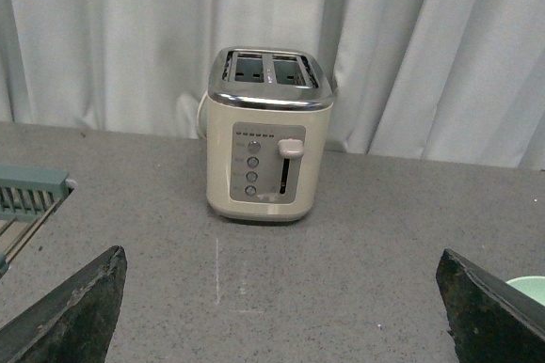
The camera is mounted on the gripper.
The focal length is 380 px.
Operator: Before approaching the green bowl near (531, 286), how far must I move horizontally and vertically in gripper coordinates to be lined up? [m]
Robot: right 0.291, down 0.214
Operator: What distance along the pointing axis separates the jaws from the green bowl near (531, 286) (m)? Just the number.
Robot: 0.207
